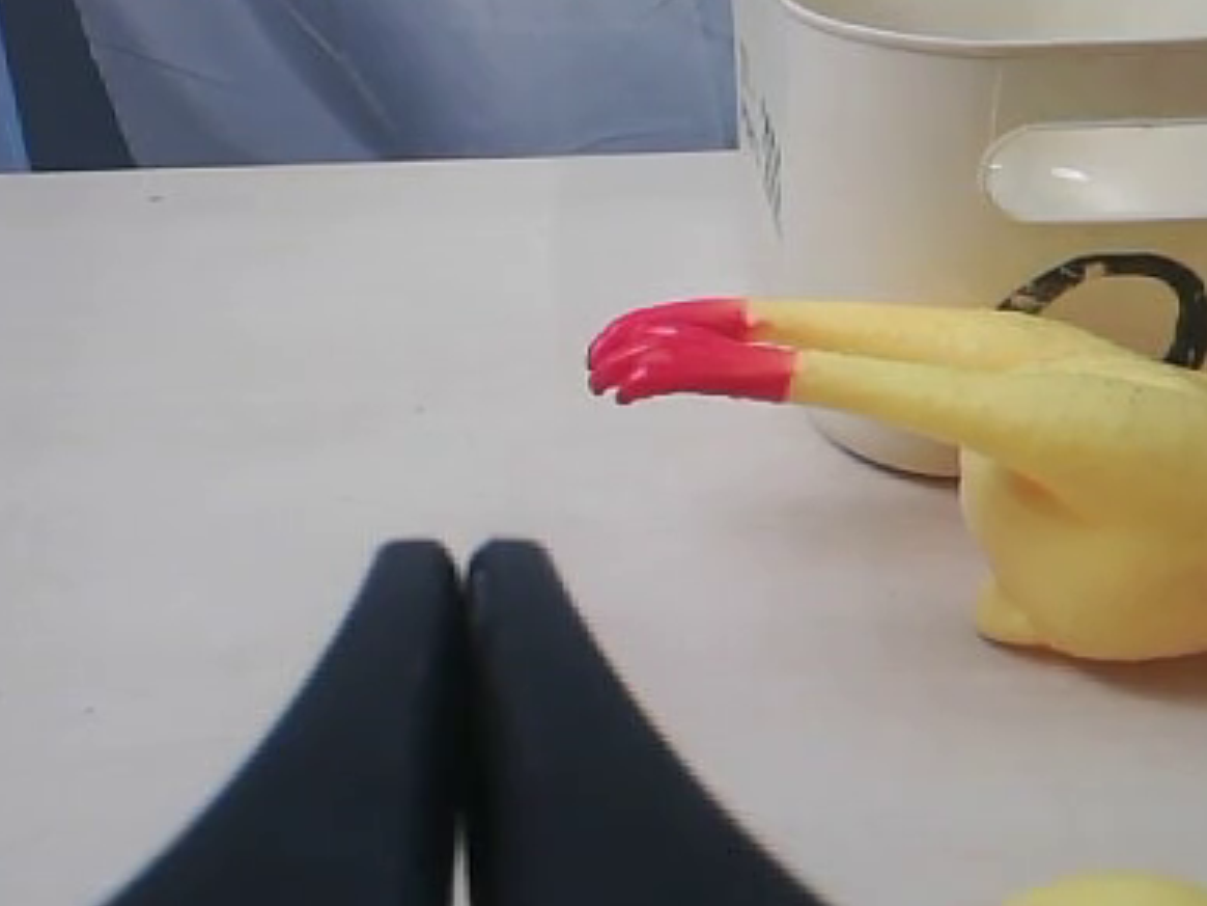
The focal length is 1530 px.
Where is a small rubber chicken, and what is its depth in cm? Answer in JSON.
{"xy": [1155, 509], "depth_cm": 35.3}
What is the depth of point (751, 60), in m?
0.508
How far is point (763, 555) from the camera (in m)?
0.445
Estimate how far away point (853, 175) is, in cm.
42.8
